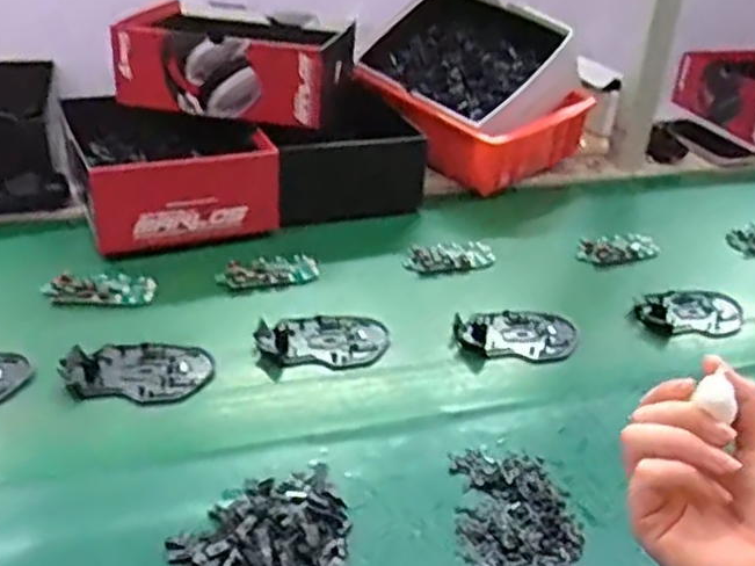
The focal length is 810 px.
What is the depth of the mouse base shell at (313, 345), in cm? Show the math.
Edge pixels: (256, 348), (390, 339)
Physical size ~ 12.0 cm
Apparent size = sqrt((390 - 256)**2 + (348 - 339)**2) = 134 px
Distance = focal length * physical size / apparent size = 810 * 12.0 / 134 = 72.5 cm
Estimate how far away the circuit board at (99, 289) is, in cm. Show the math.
Edge pixels: (41, 290), (157, 289)
Physical size ~ 10.9 cm
Apparent size = sqrt((157 - 41)**2 + (290 - 289)**2) = 116 px
Distance = focal length * physical size / apparent size = 810 * 10.9 / 116 = 76.1 cm
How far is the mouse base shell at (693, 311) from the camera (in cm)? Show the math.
Edge pixels: (631, 312), (743, 312)
Physical size ~ 11.4 cm
Apparent size = 743 - 631 = 112 px
Distance = focal length * physical size / apparent size = 810 * 11.4 / 112 = 82.4 cm
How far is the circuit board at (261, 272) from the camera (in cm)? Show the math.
Edge pixels: (215, 277), (319, 269)
Physical size ~ 10.5 cm
Apparent size = sqrt((319 - 215)**2 + (277 - 269)**2) = 104 px
Distance = focal length * physical size / apparent size = 810 * 10.5 / 104 = 81.8 cm
